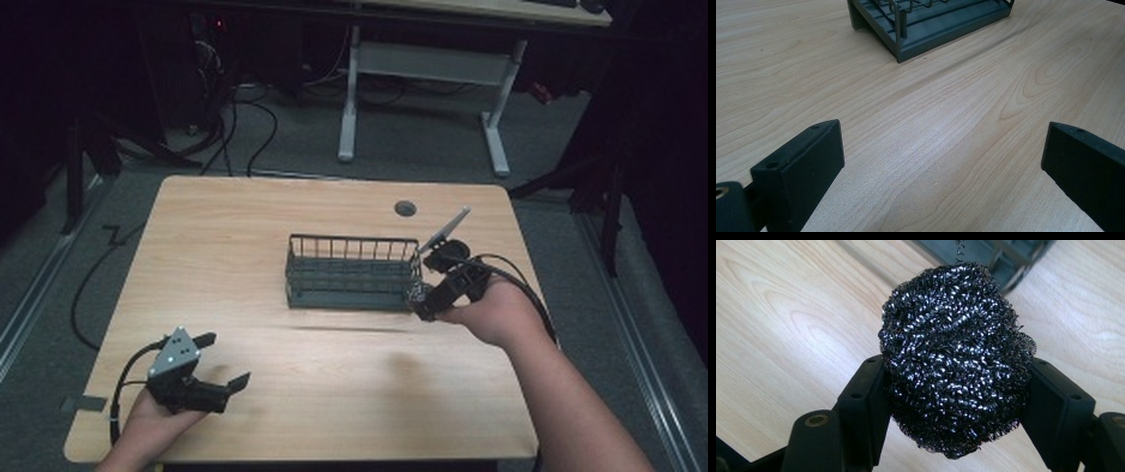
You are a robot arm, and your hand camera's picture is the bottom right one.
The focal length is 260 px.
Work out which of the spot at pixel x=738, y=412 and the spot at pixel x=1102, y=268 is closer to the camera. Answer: spot at pixel x=1102, y=268
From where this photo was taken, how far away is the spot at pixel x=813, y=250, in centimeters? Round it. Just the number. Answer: 24
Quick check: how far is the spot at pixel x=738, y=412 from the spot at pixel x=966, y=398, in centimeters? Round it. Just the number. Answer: 26
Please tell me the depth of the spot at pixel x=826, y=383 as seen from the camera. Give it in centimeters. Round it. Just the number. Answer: 24
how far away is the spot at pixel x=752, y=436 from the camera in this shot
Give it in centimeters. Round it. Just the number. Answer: 25
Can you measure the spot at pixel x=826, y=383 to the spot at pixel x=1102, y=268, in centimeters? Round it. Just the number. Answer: 26
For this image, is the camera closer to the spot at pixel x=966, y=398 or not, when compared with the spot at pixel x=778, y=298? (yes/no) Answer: yes
